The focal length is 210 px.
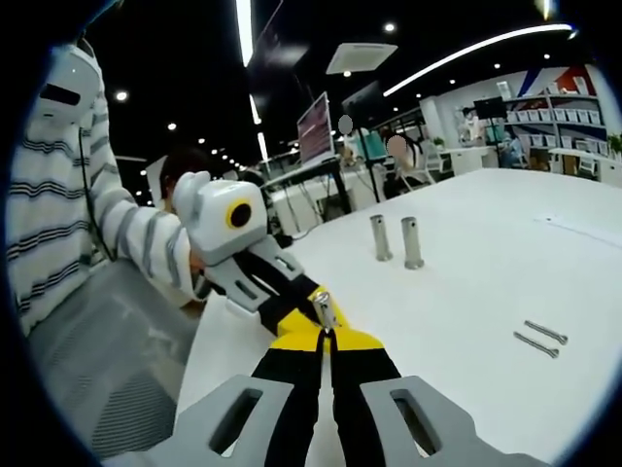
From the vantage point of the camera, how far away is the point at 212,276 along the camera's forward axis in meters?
0.16

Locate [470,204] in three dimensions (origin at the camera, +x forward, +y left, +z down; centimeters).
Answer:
(38.2, -34.6, -7.7)

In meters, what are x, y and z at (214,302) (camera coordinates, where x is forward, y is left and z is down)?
(0.318, 0.189, 0.113)

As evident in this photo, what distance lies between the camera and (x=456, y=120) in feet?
12.85

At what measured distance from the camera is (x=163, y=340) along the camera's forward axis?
0.19 m

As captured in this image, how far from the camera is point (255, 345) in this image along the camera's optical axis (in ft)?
0.64

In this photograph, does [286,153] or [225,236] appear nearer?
[225,236]

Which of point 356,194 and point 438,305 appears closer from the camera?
point 438,305

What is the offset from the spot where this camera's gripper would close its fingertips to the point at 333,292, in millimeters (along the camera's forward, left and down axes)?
(131, -12, 8)

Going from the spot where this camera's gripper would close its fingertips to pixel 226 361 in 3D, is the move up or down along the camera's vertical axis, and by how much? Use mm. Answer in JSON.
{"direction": "down", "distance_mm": 72}

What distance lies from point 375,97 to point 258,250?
1943mm

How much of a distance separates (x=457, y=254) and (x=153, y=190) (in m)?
4.94

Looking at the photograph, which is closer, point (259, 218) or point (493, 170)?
point (259, 218)

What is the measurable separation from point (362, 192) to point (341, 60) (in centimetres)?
210.3

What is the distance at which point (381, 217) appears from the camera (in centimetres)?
27.6

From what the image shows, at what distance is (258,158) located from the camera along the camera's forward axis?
4.95 meters

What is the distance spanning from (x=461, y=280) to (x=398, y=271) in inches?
3.31

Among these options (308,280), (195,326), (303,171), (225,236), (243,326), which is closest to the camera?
(225,236)

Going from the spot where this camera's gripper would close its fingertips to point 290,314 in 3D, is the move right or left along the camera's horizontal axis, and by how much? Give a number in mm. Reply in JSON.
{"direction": "left", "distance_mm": 28}

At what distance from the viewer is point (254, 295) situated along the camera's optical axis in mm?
160

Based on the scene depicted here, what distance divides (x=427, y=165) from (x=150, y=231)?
2.33 metres

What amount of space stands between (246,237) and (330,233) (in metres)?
0.32

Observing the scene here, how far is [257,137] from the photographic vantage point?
15.420 ft

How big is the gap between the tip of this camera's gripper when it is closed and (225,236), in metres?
0.11

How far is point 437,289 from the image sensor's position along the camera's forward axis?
0.19 metres

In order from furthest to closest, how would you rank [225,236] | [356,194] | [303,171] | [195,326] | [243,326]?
[356,194] > [303,171] > [195,326] > [243,326] > [225,236]

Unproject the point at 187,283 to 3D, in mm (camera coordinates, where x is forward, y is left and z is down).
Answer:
(199, 156, 53)
